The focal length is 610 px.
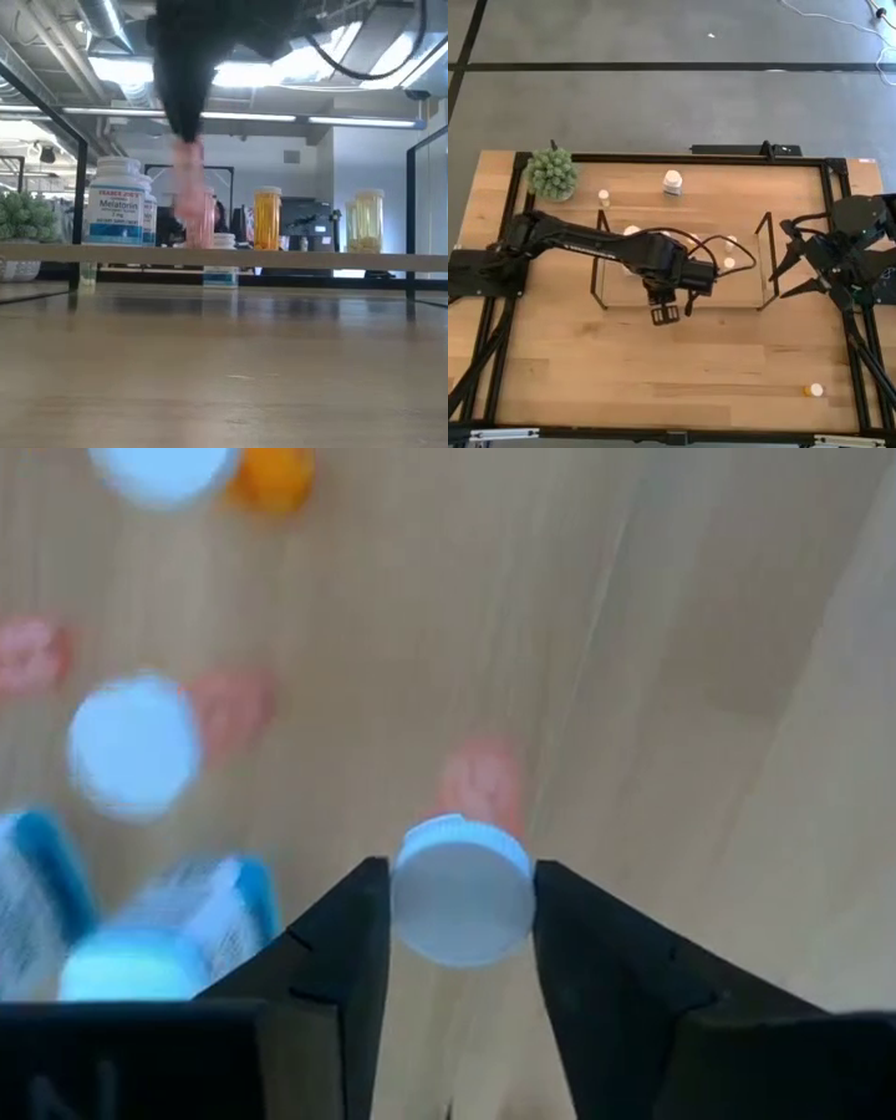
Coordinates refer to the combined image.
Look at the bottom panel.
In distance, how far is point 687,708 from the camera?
22.1 centimetres

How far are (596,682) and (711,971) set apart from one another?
0.163 m

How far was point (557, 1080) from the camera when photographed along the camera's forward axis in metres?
0.279

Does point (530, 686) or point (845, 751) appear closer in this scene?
point (530, 686)

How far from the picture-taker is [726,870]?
0.790 ft

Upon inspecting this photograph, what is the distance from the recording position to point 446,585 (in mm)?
168

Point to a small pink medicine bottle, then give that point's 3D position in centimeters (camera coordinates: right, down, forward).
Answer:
(465, 875), at (0.3, 1.6, 10.3)

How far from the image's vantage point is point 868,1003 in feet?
0.844

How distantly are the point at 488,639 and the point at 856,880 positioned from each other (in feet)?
0.583

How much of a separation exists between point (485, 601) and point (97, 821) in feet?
0.478

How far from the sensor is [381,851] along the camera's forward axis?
0.195 m

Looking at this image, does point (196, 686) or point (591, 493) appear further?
point (196, 686)

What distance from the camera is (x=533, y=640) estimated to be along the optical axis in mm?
172

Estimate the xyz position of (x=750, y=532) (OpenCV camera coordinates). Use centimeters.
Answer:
(9.8, -8.1, 20.2)

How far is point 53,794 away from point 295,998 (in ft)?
0.585

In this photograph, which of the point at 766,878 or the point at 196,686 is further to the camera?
the point at 766,878

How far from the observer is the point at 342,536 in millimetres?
165

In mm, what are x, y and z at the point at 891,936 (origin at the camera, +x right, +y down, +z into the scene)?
(174, 60, 247)
